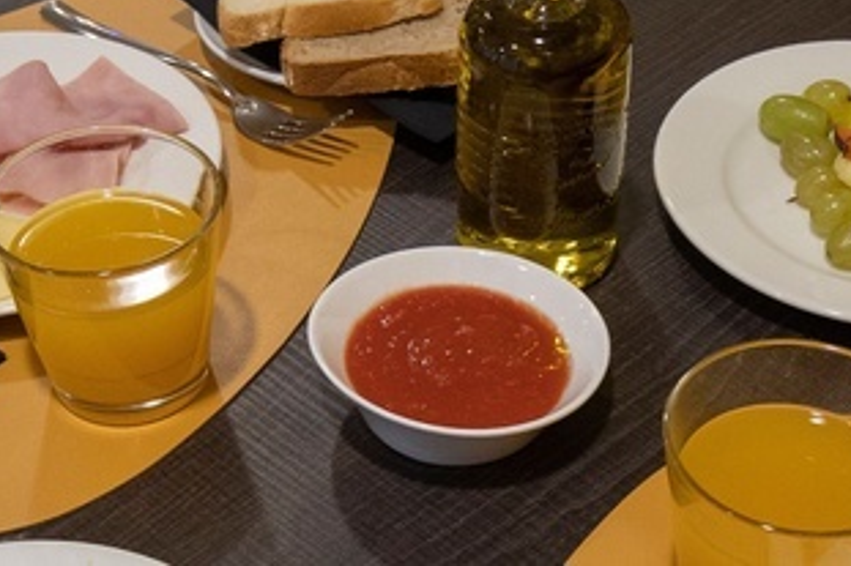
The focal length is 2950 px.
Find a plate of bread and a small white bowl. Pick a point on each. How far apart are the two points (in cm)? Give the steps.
Plate of bread: at (337, 1), depth ≈ 154.3 cm
Small white bowl: at (461, 274), depth ≈ 139.7 cm
Offset across the image ≈ 13.9 cm
Depth offset = 154.3 − 139.7 = 14.6 cm
Straight-line distance = √(offset across the image² + depth offset²) = √(13.9² + 14.6²) = 20.2 cm
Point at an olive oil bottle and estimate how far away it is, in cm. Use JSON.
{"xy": [545, 75], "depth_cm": 140.1}
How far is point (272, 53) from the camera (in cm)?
158.1
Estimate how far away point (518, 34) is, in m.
1.411
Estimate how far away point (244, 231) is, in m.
1.479
